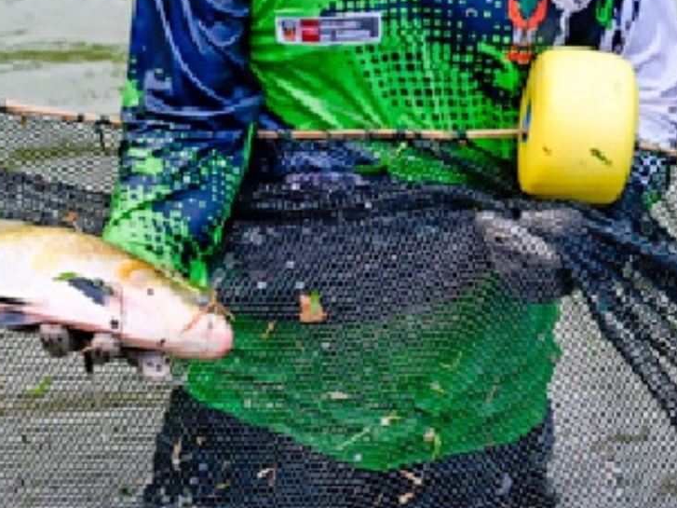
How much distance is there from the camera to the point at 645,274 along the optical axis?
406 centimetres

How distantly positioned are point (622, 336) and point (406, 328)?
0.40 meters

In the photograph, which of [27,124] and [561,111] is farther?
[27,124]

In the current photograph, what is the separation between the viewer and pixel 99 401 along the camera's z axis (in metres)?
4.58

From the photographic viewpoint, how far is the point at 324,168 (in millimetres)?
4128

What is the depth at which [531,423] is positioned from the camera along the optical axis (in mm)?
4323

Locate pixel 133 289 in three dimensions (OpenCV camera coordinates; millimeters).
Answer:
(-339, 59, 3710)

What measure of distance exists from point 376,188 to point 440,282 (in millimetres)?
206

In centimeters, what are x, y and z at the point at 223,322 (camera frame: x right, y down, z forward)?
(-20, 12, 383)

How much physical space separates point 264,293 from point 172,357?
313mm

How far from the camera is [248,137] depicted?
13.3 ft

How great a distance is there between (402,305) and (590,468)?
0.53 metres

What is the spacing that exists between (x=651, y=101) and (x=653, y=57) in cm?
8

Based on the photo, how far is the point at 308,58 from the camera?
13.4 ft

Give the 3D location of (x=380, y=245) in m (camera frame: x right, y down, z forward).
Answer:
(0.08, -0.02, 4.10)

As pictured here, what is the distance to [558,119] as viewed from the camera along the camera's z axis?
3.84m

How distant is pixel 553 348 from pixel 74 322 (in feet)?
3.43

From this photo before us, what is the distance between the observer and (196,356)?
3.84 metres

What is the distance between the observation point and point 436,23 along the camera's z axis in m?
4.05
